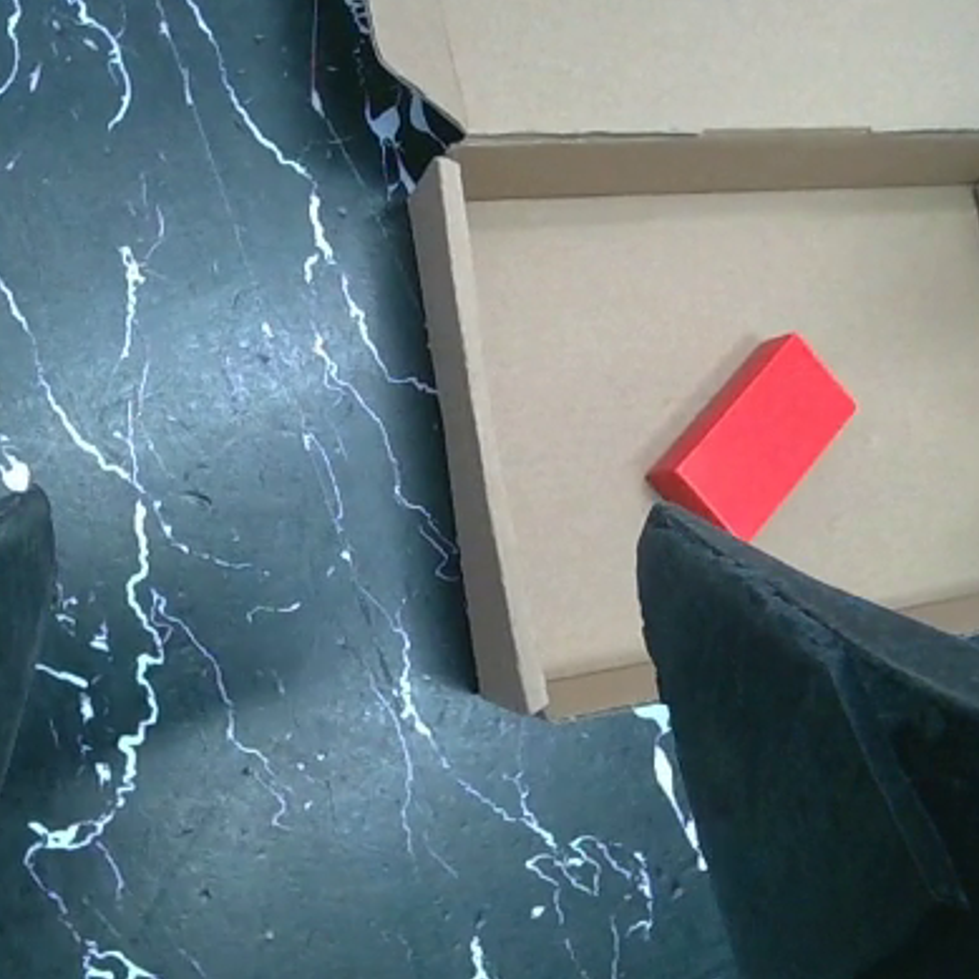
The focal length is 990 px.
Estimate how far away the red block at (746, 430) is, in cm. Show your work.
Physical span: about 3.1 cm
Edges: (713, 401), (800, 477)
Span in pixels = sqrt((800 - 713)^2 + (477 - 401)^2) = 116 px
Depth = focal length * physical span / span in pixels = 990 * 3.1 / 116 = 26.5 cm
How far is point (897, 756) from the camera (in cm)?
7.7
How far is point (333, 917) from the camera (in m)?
0.231
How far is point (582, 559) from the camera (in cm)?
25.9
